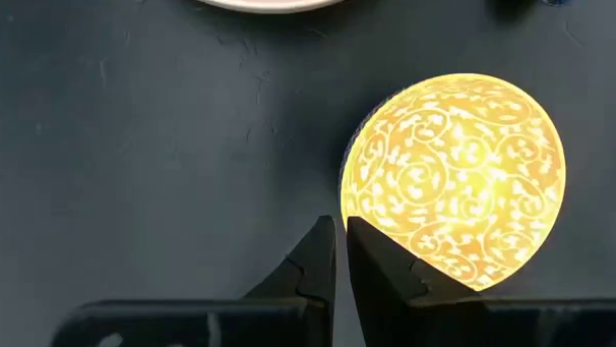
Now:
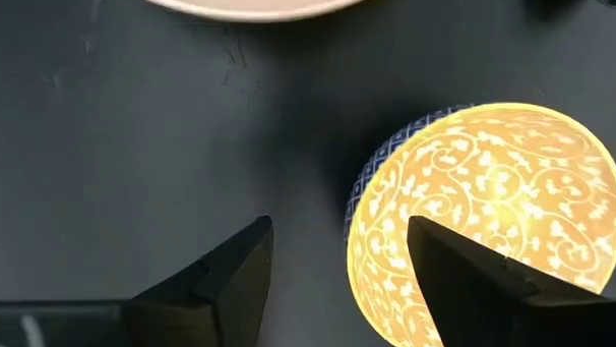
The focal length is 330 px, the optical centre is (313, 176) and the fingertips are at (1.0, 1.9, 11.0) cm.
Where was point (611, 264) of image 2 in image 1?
[556, 207]
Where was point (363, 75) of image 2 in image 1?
[354, 63]
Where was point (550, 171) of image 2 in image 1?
[509, 138]
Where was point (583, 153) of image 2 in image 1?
[529, 116]
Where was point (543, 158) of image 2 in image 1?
[502, 127]
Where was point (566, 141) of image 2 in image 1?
[516, 108]
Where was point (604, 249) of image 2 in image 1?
[550, 197]
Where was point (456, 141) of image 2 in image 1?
[432, 116]
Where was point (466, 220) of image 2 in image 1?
[443, 185]
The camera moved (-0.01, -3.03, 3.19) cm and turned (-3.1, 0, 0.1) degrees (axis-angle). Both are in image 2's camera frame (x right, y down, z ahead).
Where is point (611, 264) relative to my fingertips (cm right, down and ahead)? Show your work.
Match in image 1: (556, 207)
Lens distortion: small
With the camera's turn undone = (556, 207) rotated by (3.1, 0, -0.1) degrees = (555, 189)
Shift in y = 189 - 264 = -75 px
Pixels from centre = 189 - 176 = 13 px
Depth = (focal length * move down - pixels from centre * move ahead) / shift = (330 * (-3.03) - 13 * 3.19) / (-75) = (-999.9 - 41.47) / (-75) = -1041.37 / (-75) = 13.9 cm
Right of the camera: about 12.7 cm
Down from the camera: about 3.8 cm
Offset = (right, down, depth) - fingertips = (12.7, 3.8, 13.9) - (1.0, 1.9, 11.0) = (11.7, 1.9, 2.9) cm
Is that point where the fingertips would close? no
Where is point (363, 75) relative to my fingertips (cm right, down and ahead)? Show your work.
Match in image 1: (354, 63)
Lens distortion: small
With the camera's turn undone = (354, 63) rotated by (3.1, 0, -0.1) degrees = (355, 43)
Shift in y = 43 - 75 = -32 px
Pixels from centre = 43 - 176 = -133 px
Depth = (focal length * move down - pixels from centre * move ahead) / shift = (330 * (-3.03) - (-133) * 3.19) / (-32) = (-999.9 - (-424.27)) / (-32) = -575.63 / (-32) = 18.0 cm
Right of the camera = (x - centre x) * depth / focal length = (363 - 313) * 18.0 / 330 = 2.7 cm
Down from the camera = (y - centre y) * depth / focal length = (75 - 176) * 18.0 / 330 = -5.5 cm
Offset = (right, down, depth) - fingertips = (2.7, -5.5, 18.0) - (1.0, 1.9, 11.0) = (1.7, -7.4, 7.0) cm
Is that point where the fingertips would close? no
